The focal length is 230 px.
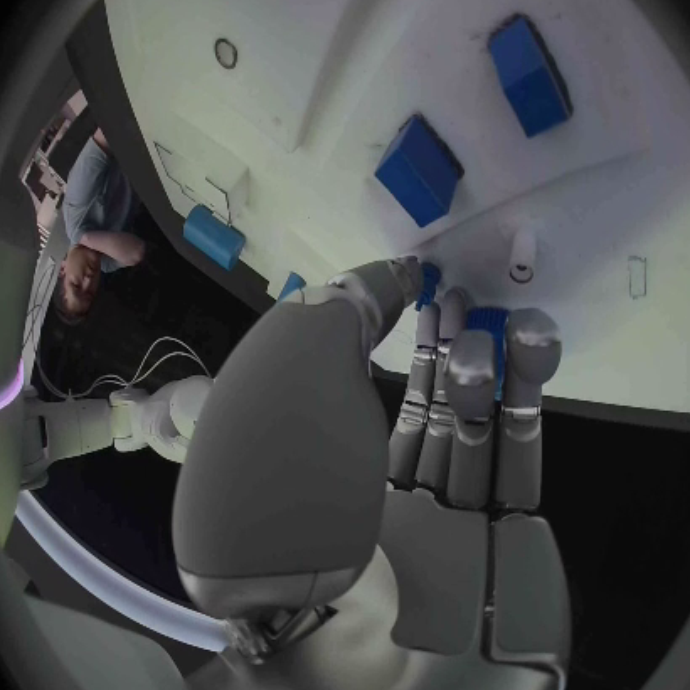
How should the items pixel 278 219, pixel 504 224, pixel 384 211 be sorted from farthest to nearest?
pixel 278 219, pixel 384 211, pixel 504 224

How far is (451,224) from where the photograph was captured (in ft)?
0.27

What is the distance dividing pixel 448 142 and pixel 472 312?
0.09 meters

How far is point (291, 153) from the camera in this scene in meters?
0.10

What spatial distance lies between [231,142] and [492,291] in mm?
165

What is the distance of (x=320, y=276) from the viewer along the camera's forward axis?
0.18 metres

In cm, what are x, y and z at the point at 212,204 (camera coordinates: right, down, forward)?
(-10.1, -8.5, 14.6)

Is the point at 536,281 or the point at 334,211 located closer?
the point at 536,281

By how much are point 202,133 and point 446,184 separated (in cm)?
14.8

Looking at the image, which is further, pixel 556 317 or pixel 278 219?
pixel 278 219

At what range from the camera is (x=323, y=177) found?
0.10 m

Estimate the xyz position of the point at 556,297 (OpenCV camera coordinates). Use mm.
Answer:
(99, -20, 78)

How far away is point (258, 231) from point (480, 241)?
18.1 centimetres

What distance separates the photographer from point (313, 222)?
0.14m

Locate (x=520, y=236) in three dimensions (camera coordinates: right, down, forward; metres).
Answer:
(0.067, -0.035, 0.068)

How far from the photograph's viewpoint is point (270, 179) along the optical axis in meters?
0.12

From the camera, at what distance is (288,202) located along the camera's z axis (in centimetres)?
13.8

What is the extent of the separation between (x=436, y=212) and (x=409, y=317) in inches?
4.81

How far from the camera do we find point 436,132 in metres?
0.06

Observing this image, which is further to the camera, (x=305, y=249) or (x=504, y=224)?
(x=305, y=249)

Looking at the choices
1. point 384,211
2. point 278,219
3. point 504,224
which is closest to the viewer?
point 504,224

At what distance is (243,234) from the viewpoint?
216 millimetres
